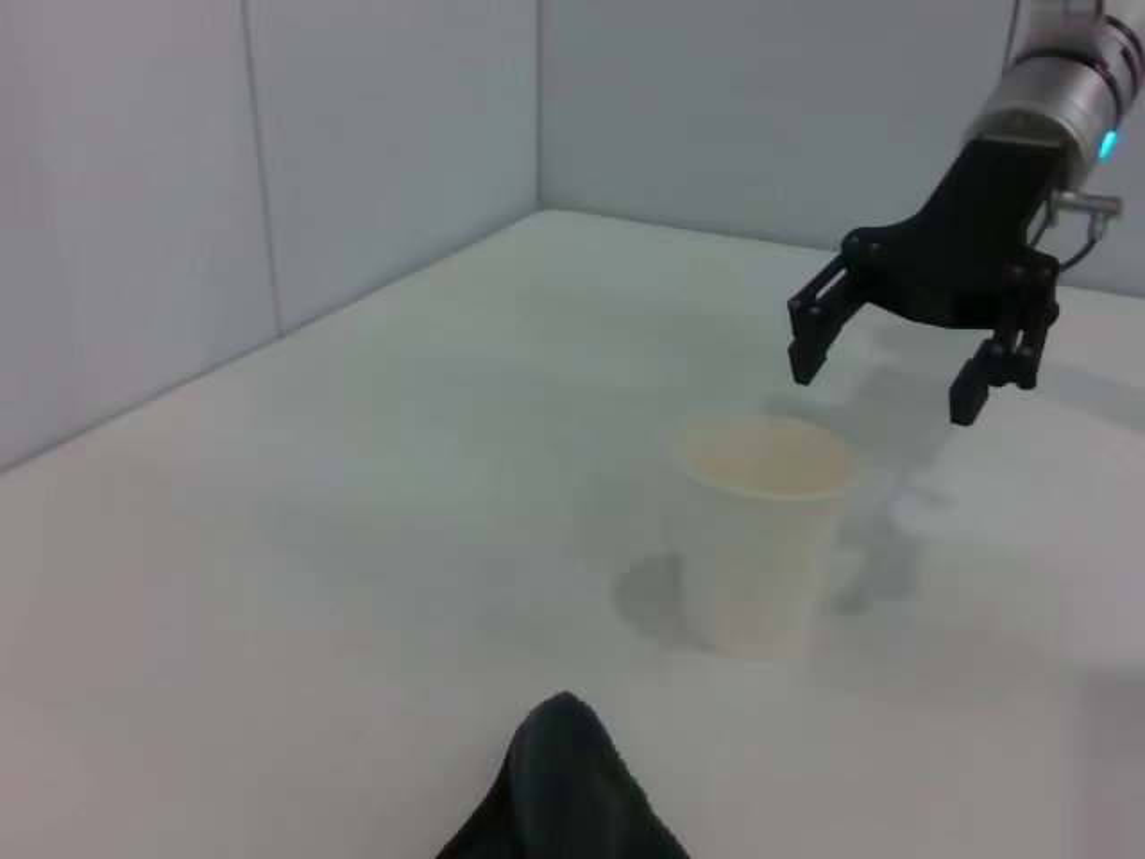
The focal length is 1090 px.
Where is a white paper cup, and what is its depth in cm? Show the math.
Position in the image: (763, 557)
Edges: (760, 649), (771, 415)
Size in pixels = √((771 − 760)² + (649 − 415)²) = 234 px
Actual size ≈ 9.7 cm
Distance from the camera = focal length × actual size ÷ size in pixels = 1090 × 9.7 ÷ 234 = 45.2 cm
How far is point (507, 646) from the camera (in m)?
0.45
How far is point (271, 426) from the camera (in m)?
0.62
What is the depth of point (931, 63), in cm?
87.7
